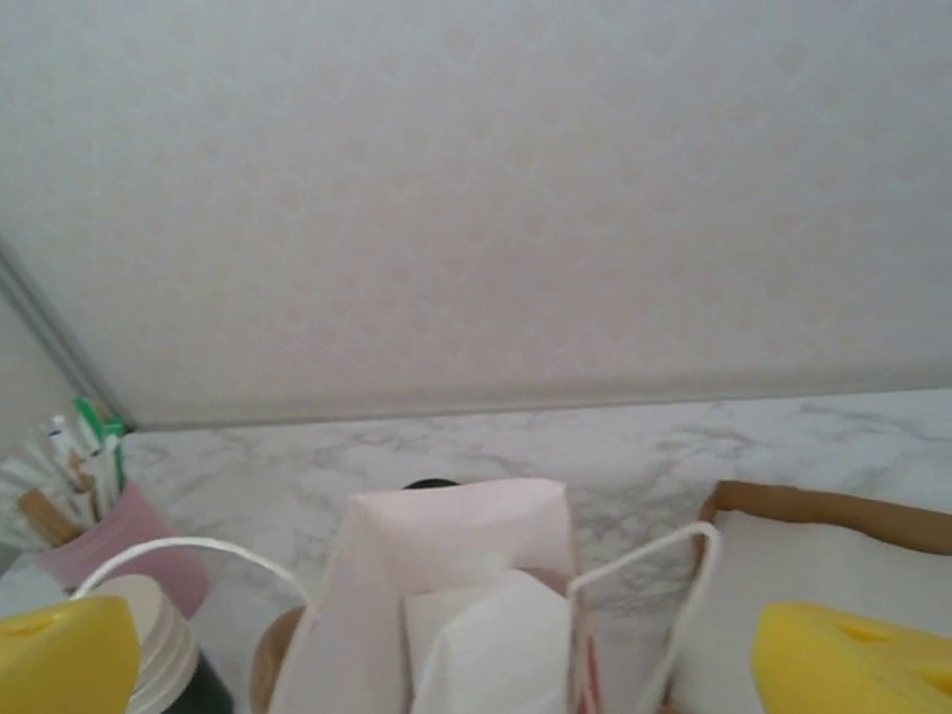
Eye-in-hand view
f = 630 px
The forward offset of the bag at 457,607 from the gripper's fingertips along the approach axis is 21 cm.
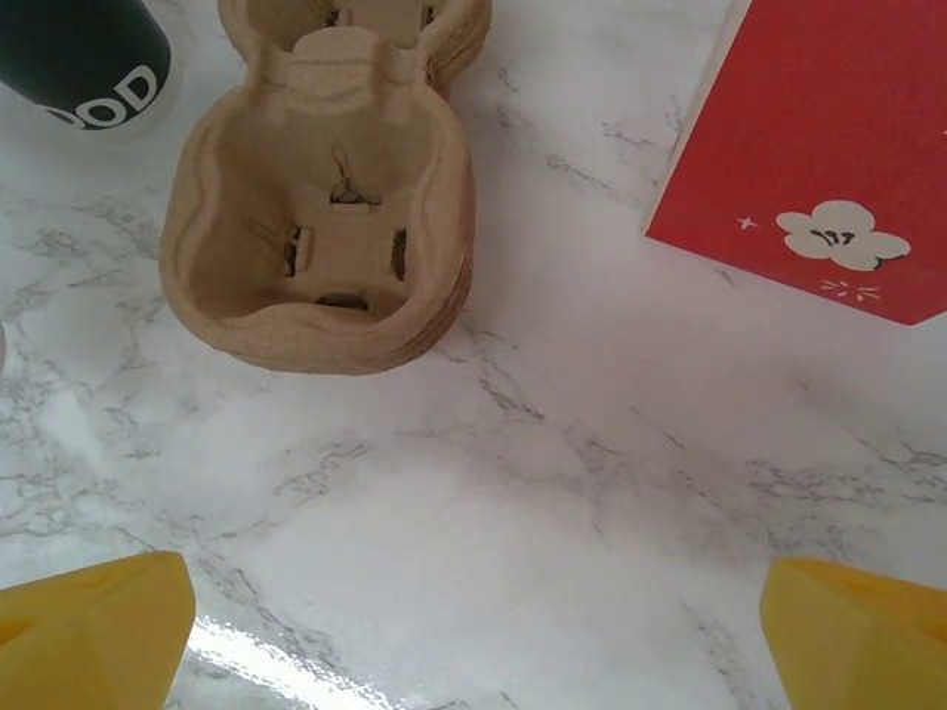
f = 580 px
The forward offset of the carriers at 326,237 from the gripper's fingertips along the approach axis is 17 cm.
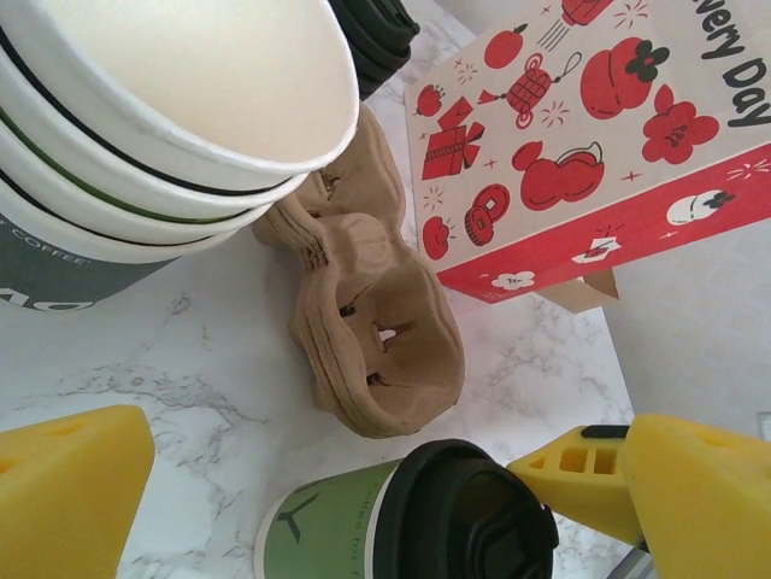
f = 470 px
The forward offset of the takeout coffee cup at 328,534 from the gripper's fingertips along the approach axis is 5 cm.
